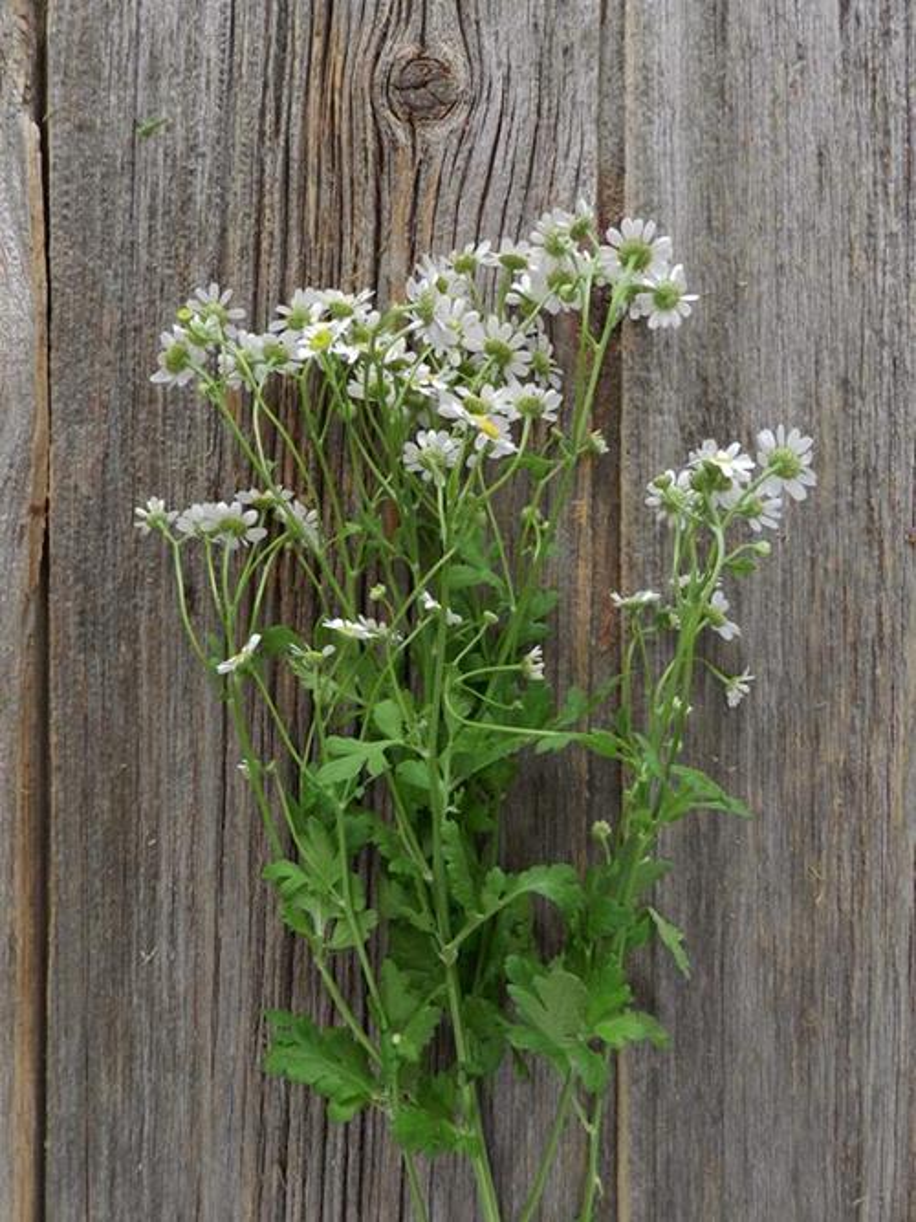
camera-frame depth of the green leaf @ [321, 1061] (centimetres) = 52.1
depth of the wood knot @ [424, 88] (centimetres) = 56.4
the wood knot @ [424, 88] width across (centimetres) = 2.1
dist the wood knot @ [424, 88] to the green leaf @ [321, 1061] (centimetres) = 29.3
